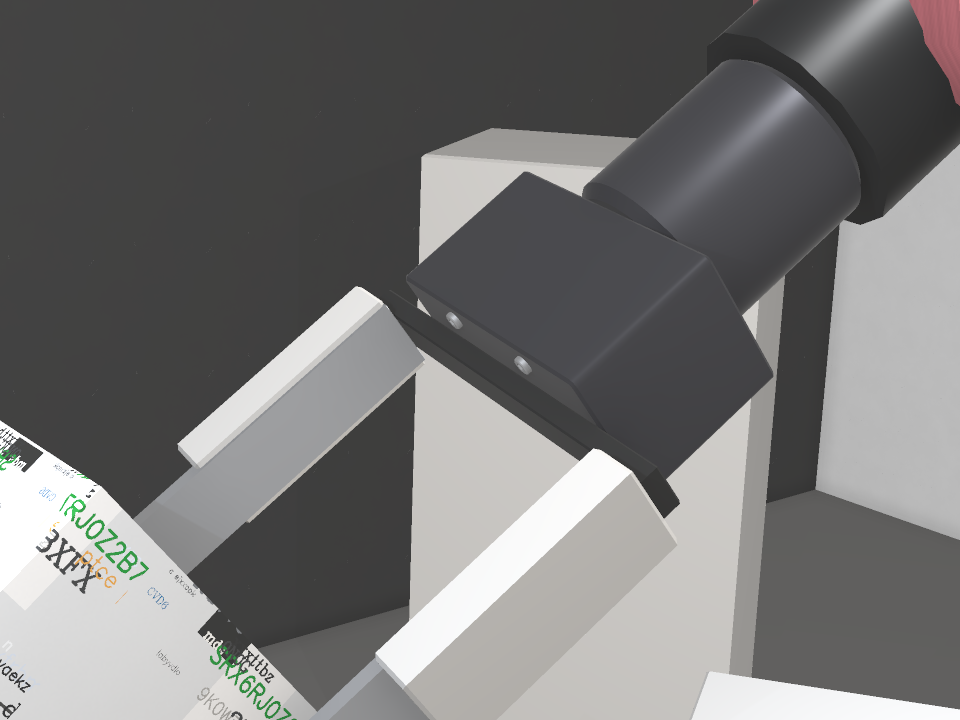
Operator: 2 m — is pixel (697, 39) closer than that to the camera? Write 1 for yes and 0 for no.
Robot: 0
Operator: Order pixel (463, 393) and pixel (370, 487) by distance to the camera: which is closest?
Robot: pixel (463, 393)
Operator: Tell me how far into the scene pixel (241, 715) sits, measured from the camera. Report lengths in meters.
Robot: 0.362 m
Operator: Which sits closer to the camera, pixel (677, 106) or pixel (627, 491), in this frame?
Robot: pixel (627, 491)
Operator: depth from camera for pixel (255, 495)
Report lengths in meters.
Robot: 0.460 m
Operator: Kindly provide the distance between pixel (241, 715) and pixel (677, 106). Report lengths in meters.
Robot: 0.190 m
